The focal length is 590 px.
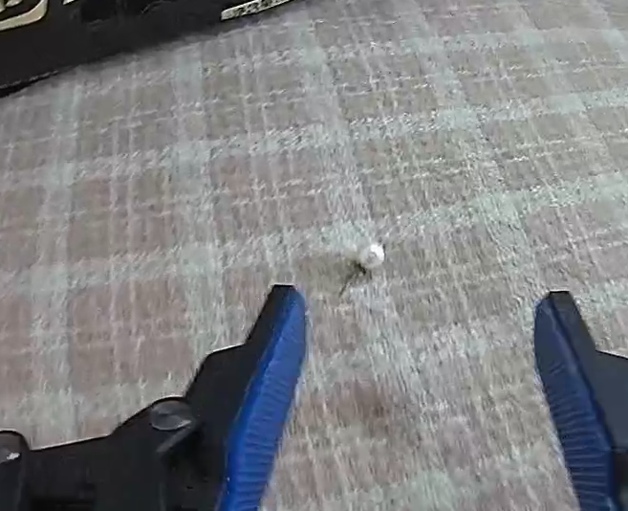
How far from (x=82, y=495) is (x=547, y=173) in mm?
175

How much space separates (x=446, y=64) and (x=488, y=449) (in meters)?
0.146

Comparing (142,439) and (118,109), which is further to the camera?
(118,109)

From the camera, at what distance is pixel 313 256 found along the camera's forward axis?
0.177 meters

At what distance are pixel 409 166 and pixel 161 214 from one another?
3.28 inches

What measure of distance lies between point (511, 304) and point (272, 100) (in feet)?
0.359

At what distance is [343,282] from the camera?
17.3 cm

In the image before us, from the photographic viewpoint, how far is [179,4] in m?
0.208

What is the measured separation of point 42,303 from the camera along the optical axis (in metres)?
0.167

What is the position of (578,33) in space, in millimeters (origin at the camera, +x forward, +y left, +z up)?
(232, -118, 98)

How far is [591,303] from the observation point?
16.8 centimetres

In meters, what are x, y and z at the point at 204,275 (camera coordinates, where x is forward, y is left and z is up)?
(0.174, 0.033, -0.006)

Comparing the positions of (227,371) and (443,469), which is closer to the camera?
(227,371)

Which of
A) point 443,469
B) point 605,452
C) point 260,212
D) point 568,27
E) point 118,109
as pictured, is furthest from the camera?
point 568,27

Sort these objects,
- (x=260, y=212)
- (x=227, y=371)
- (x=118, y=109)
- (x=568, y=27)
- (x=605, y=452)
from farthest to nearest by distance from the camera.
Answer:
(x=568, y=27)
(x=118, y=109)
(x=260, y=212)
(x=227, y=371)
(x=605, y=452)

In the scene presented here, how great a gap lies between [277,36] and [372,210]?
89 mm

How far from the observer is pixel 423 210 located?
18.6cm

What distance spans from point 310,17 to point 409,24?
42mm

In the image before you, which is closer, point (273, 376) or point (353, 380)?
point (273, 376)

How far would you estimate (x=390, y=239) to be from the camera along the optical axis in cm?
18.0

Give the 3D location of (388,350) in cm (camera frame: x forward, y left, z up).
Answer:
(16.3, -2.0, -2.7)

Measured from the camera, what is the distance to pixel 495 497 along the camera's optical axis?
0.467ft

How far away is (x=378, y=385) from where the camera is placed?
0.158 m
